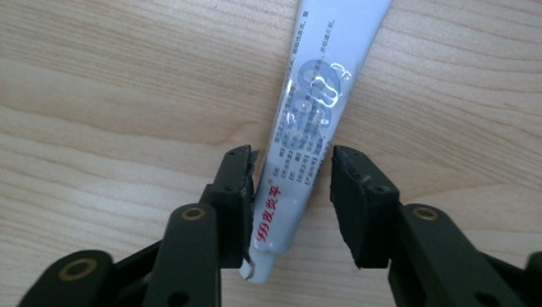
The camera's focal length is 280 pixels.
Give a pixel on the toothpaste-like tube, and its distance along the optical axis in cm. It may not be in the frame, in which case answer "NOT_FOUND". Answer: <307, 122>, 9.4 cm
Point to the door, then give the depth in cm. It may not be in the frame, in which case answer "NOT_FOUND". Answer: NOT_FOUND
